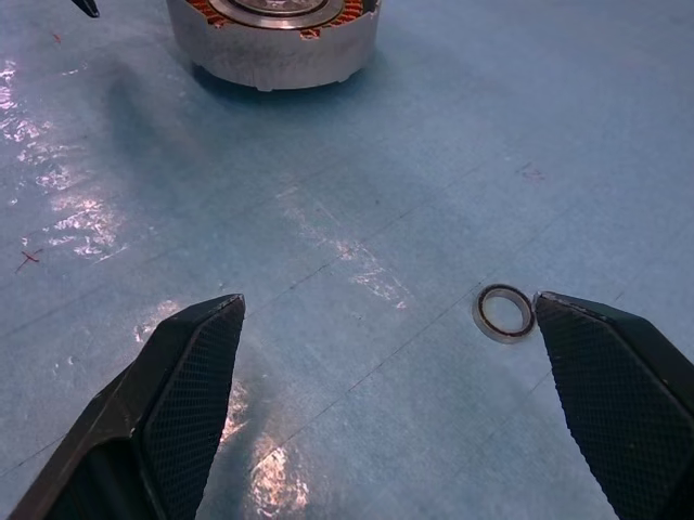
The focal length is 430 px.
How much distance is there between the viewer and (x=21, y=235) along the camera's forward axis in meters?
0.146

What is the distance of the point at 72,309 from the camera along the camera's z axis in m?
0.133

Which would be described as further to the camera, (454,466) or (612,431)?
(454,466)

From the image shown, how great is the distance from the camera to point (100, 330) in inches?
5.12

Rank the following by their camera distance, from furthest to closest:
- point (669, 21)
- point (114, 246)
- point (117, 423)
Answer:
point (669, 21) → point (114, 246) → point (117, 423)

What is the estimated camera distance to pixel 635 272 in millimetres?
168

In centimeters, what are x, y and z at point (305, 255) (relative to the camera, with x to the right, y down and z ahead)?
(-1.3, -0.2, 15.4)

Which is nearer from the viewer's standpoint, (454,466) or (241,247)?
(454,466)

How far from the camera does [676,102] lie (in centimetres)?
24.4

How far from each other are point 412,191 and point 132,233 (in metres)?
0.109

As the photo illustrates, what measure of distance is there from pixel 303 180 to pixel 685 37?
306mm

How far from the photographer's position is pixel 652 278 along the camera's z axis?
0.548 feet

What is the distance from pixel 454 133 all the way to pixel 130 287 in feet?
0.509

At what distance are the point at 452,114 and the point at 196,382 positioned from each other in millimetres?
185

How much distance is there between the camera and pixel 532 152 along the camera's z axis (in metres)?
0.202

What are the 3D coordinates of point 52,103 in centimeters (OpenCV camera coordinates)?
(-12.5, -6.8, 18.4)

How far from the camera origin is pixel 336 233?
0.530ft

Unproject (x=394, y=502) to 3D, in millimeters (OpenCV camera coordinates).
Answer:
(14, 65, 113)

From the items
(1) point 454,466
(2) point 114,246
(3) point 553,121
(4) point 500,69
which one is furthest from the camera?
(4) point 500,69

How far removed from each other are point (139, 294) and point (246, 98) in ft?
0.361

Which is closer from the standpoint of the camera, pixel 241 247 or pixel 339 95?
pixel 241 247

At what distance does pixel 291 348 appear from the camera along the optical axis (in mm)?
134

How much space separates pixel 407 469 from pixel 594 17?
1.061 feet
